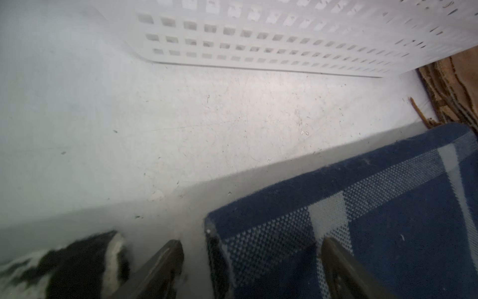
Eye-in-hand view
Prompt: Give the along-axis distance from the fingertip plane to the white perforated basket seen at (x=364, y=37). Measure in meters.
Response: 0.074 m.

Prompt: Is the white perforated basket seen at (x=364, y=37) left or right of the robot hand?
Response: Right.

